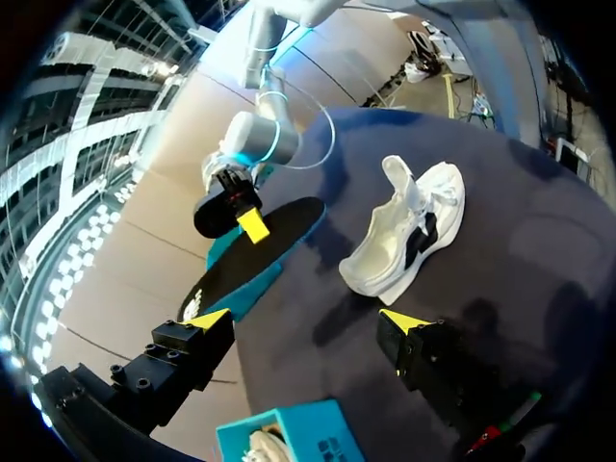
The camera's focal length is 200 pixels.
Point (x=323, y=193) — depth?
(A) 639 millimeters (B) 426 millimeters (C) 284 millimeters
A
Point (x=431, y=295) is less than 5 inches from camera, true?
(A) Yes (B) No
B
